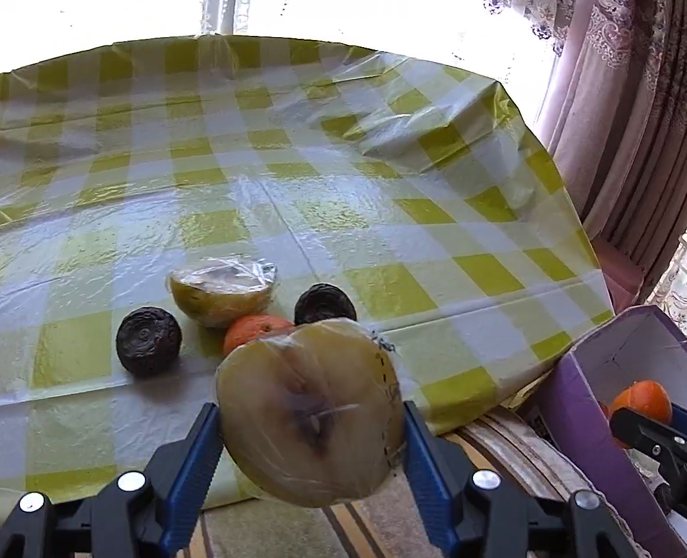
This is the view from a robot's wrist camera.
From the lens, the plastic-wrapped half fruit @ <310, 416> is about 10 centimetres away.
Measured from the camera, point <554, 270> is 36 centimetres away.
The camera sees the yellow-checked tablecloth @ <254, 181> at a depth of 38 centimetres.
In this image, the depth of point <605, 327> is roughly 29 centimetres.
